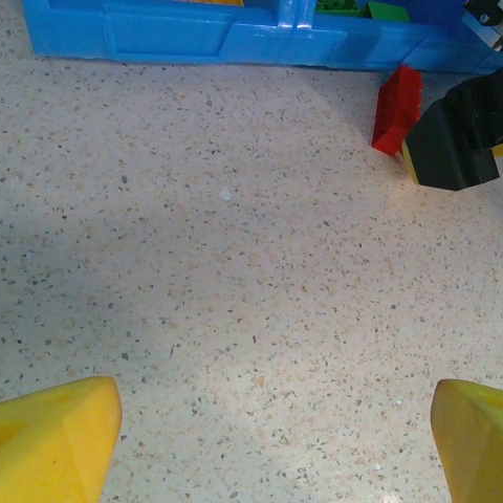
sideways move to the blue bin at pixel (x=195, y=38): 51mm left
TCP to the blue bin at pixel (x=195, y=38) along tool axis: 213mm
